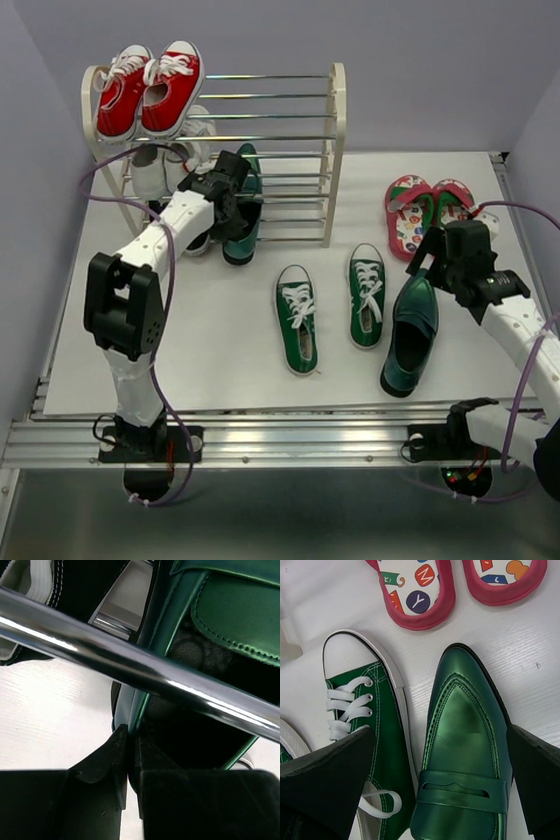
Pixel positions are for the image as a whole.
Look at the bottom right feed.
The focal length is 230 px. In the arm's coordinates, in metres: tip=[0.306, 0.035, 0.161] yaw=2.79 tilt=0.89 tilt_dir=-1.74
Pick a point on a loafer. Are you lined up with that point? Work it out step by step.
Loafer: pixel (465, 747)
Spot straight below the gripper: (460, 720)
Error right in the image ≈ 0.005 m
Error up in the image ≈ -0.026 m
Image right, in the arm's axes = (cos(yaw), sin(yaw)) = (cos(2.79), sin(2.79)) = (-0.939, 0.344)
Image up, in the arm's axes = (-sin(yaw), cos(yaw)) = (-0.344, -0.939)
Move = error right × image right + error up × image up = 0.005 × (-0.939, 0.344) + (-0.026) × (-0.344, -0.939) = (0.004, 0.026) m
Goal = tip + move = (0.306, 0.035) + (0.004, 0.026) = (0.310, 0.061) m
Distance to move = √(0.004² + 0.026²) = 0.026 m
Lined up (within 0.02 m)? 0.026 ≥ 0.02, so no
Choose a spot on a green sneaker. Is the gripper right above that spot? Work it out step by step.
Green sneaker: pixel (390, 740)
Spot straight below the gripper: (460, 720)
Error right in the image ≈ -0.085 m
Error up in the image ≈ -0.026 m
Image right, in the arm's axes = (cos(yaw), sin(yaw)) = (cos(2.79), sin(2.79)) = (-0.939, 0.344)
Image up, in the arm's axes = (-sin(yaw), cos(yaw)) = (-0.344, -0.939)
Move = error right × image right + error up × image up = -0.085 × (-0.939, 0.344) + (-0.026) × (-0.344, -0.939) = (0.089, -0.005) m
Goal = tip + move = (0.306, 0.035) + (0.089, -0.005) = (0.395, 0.030) m
Distance to move = √(0.089² + (-0.005)²) = 0.089 m
Lined up (within 0.02 m)? 0.089 ≥ 0.02, so no
